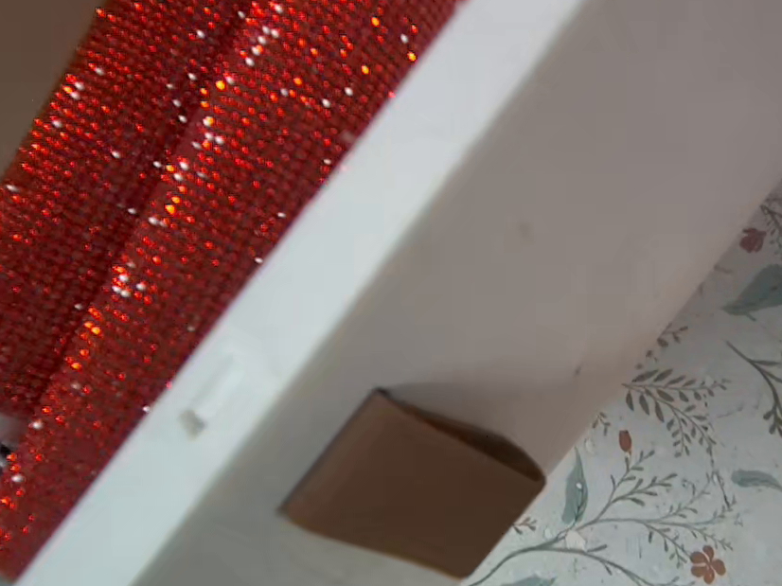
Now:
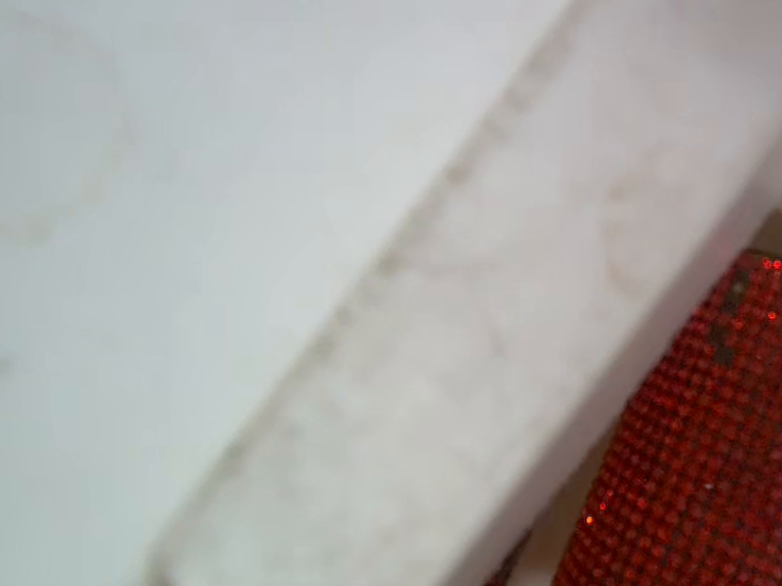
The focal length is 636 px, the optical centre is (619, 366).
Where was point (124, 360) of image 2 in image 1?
out of view
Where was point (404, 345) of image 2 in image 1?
out of view
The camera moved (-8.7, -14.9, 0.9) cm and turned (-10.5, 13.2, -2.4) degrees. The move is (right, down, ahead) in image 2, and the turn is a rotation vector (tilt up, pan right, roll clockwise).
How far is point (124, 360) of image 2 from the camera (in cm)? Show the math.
Match in image 1: out of view, so can't triangulate
Depth by eye ≈ 5.1 cm
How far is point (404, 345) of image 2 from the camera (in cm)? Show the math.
Match in image 1: out of view, so can't triangulate
Depth by eye ≈ 4.4 cm
